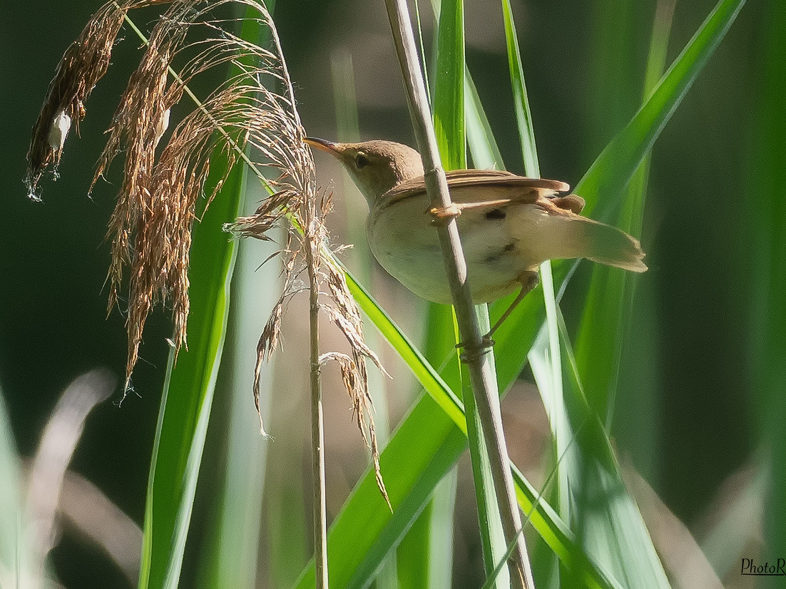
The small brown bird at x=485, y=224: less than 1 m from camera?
Yes.

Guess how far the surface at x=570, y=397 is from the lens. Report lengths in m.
Approx. 0.429 m.

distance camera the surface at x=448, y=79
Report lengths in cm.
Approx. 43.5 cm.

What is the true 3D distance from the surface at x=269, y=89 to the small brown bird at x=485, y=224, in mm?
Approx. 100 mm.

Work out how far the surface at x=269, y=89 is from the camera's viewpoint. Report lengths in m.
Approx. 0.434 m.

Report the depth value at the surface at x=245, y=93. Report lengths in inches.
Approx. 16.9 in.

